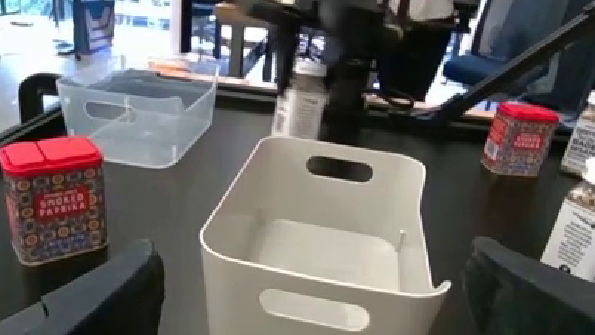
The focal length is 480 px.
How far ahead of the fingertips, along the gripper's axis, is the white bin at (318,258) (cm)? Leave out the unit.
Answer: 28.6
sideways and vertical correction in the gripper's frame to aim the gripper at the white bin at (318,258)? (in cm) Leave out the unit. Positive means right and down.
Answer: (+3.3, +15.8)
